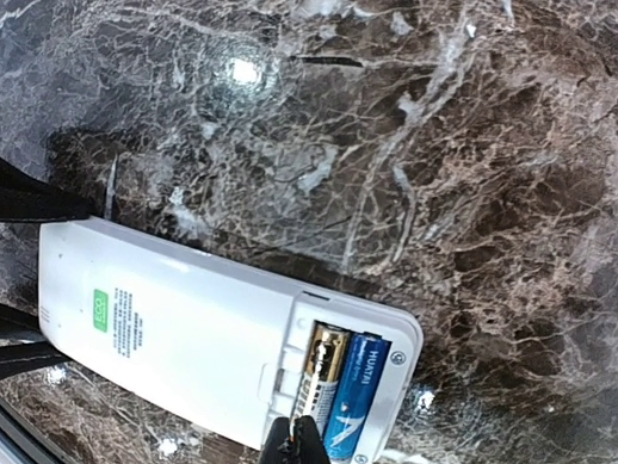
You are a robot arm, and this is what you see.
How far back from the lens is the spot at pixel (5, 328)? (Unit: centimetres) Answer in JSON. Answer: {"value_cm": 15}
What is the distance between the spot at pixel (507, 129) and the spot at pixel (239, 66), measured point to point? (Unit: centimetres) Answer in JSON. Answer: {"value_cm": 8}
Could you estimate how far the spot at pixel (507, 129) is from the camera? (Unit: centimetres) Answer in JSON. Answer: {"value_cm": 10}
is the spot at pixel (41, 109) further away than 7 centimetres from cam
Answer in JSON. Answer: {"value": true}
